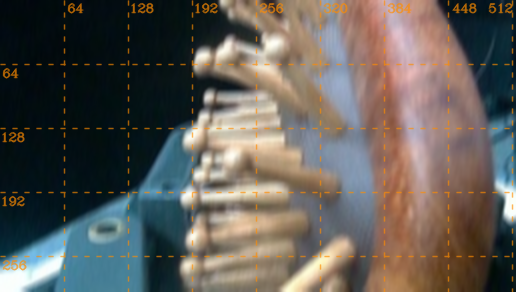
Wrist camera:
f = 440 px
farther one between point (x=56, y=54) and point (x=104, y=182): point (x=104, y=182)
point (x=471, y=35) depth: 1.47 metres
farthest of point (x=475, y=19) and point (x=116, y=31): point (x=475, y=19)
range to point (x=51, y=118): 1.10 metres
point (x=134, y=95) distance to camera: 1.21 metres
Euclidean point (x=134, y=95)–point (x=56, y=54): 0.23 metres
